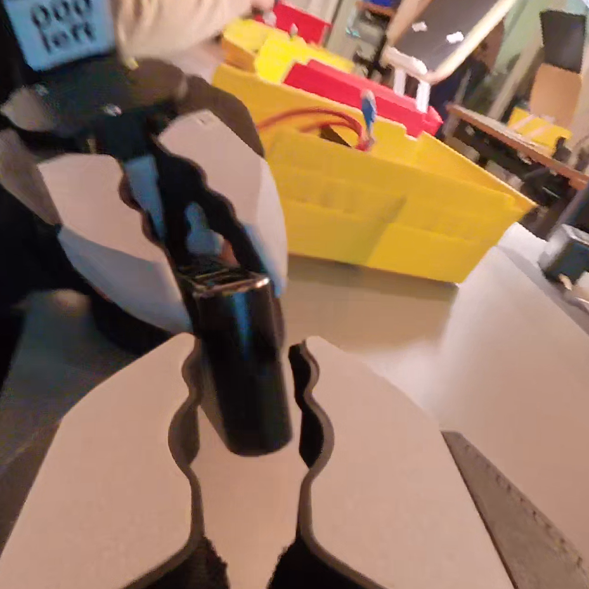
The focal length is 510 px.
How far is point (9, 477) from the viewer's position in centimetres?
7.5

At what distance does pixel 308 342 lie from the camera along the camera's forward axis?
122mm

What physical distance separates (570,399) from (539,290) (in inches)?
10.50

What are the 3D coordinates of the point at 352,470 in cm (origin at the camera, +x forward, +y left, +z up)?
(8.3, -1.0, -3.0)

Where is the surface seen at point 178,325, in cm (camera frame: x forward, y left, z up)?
(14.6, 3.4, -1.0)

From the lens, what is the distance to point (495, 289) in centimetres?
62.1

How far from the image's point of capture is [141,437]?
0.087m

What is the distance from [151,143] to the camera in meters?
0.213

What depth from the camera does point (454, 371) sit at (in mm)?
412

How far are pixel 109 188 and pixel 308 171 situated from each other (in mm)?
271

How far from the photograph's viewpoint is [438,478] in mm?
83

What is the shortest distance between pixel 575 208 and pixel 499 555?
97.8 cm

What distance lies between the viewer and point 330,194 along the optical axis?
450 millimetres

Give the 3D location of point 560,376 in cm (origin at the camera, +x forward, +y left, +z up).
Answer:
(47.7, -23.8, -7.8)

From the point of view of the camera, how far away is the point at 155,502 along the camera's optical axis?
0.073 metres
